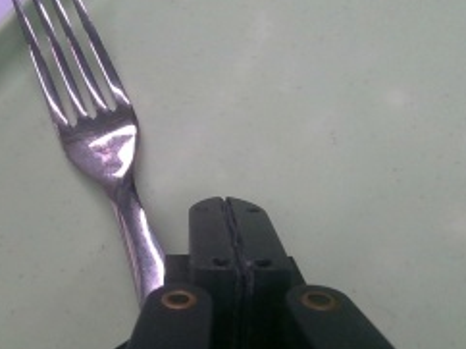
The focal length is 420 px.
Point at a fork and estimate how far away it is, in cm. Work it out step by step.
Position in the image: (93, 116)
Opposite edges: (66, 151), (138, 123)
Apparent size = sqrt((138 - 66)**2 + (151 - 123)**2) = 77 px
Physical size ~ 2.3 cm
Distance from the camera = focal length * physical size / apparent size = 420 * 2.3 / 77 = 12.5 cm
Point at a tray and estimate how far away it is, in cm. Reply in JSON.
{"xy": [366, 107], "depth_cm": 13.0}
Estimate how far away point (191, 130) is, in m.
0.13
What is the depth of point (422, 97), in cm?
13.0
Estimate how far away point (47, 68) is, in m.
0.14
